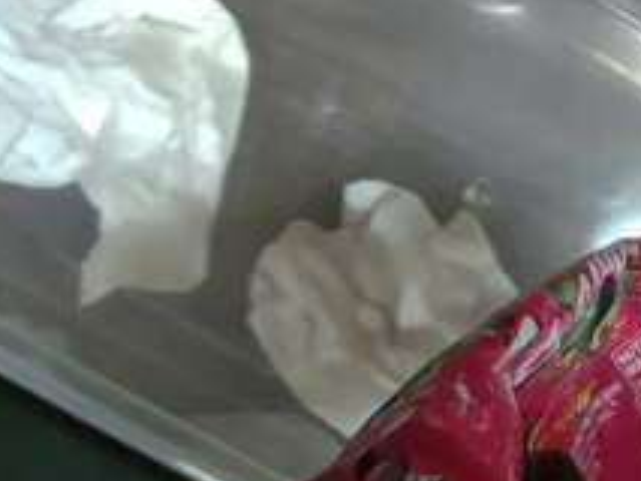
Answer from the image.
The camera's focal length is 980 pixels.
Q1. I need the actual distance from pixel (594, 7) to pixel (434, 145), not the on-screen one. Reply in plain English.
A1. That's roughly 2.9 inches.

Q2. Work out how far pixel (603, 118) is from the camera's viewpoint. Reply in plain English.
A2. Roughly 12.6 inches.

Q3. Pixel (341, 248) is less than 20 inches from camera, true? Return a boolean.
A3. true

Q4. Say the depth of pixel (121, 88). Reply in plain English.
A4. It's 11.5 inches away.

